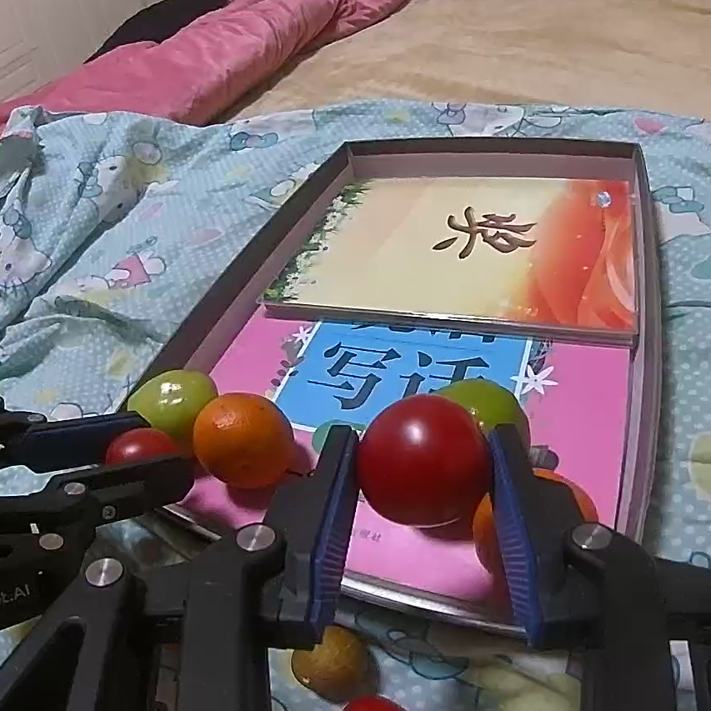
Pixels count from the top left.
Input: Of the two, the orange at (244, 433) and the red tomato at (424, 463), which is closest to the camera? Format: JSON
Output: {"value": "red tomato"}
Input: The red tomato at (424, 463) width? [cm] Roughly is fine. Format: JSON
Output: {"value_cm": 3}
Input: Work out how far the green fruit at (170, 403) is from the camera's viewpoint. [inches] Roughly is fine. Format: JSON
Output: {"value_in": 8}
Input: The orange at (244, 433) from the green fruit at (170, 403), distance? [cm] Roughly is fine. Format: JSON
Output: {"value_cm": 5}
